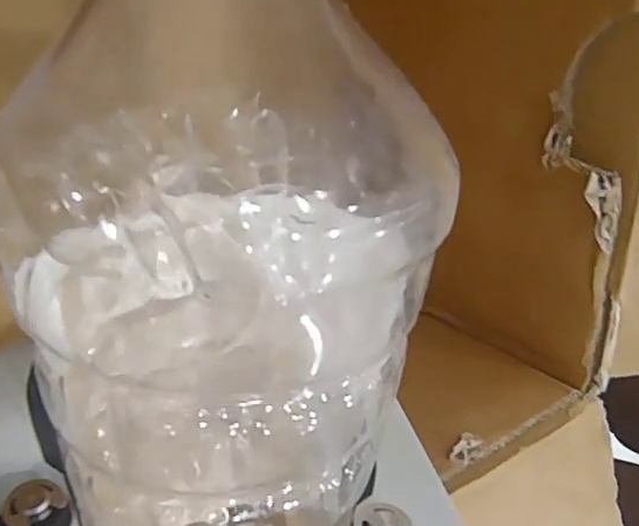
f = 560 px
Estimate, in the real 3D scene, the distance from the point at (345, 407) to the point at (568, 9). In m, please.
0.180 metres
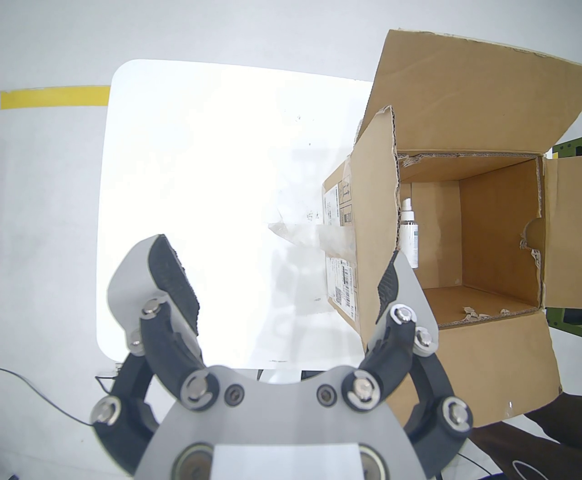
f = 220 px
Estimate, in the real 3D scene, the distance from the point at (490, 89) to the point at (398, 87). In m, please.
0.103 metres
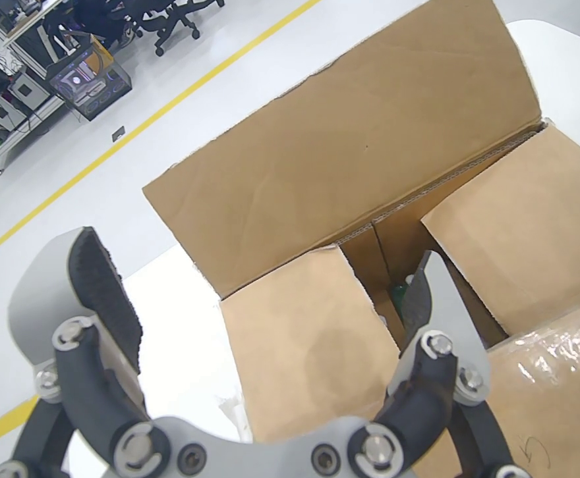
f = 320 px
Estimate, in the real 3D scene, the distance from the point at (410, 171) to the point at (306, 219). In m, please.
0.091 metres
